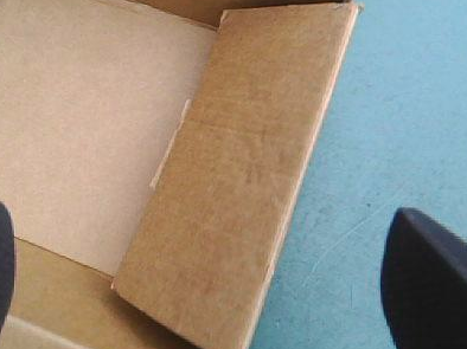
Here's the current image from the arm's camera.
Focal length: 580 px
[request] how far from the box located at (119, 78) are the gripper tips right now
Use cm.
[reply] 29.2
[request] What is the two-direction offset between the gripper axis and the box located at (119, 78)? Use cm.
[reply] 5.4 to the left and 6.2 down
